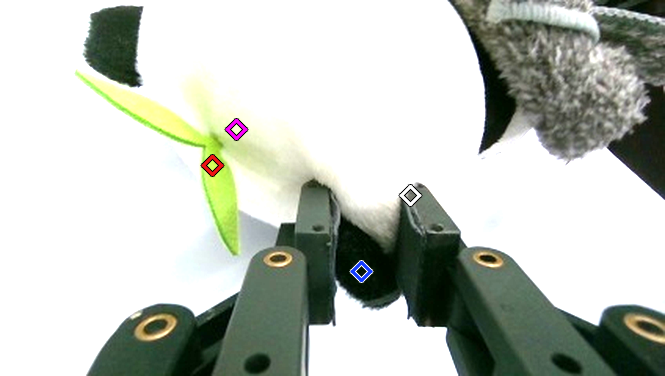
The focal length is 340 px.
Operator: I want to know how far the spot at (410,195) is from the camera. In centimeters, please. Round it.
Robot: 9
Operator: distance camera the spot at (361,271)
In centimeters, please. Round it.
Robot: 9
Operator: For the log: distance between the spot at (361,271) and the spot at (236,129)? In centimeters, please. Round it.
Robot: 5
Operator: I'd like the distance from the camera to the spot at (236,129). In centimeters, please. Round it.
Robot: 10
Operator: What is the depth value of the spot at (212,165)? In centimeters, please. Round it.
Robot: 10
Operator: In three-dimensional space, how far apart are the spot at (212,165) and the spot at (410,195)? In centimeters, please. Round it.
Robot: 6
